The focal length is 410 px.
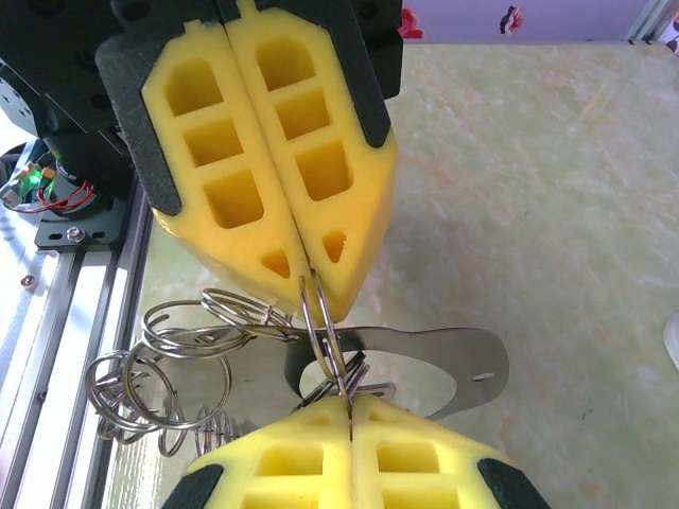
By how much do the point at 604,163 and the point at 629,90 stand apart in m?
0.17

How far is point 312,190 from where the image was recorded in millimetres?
90

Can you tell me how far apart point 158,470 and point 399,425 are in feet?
0.83

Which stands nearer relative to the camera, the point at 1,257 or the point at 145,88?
the point at 145,88

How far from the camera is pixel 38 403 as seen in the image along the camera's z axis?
28.5 cm

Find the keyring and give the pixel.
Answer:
(321,323)

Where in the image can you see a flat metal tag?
[447,367]

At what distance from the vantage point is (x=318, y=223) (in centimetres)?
8.3

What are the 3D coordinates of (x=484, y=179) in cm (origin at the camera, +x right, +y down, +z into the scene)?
(14.9, -7.9, 43.3)

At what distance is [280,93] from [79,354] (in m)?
0.31

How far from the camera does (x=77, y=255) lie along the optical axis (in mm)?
352

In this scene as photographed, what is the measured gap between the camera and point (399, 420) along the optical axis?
7.7 cm

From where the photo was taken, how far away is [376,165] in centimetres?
8.4

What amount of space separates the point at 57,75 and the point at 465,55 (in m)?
0.57

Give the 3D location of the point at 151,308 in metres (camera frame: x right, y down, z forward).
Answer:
(-0.152, 0.042, 0.326)

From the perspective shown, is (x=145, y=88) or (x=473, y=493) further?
(x=145, y=88)

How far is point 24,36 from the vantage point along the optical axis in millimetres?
91

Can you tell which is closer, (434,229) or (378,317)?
(378,317)

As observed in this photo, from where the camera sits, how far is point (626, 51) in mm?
601
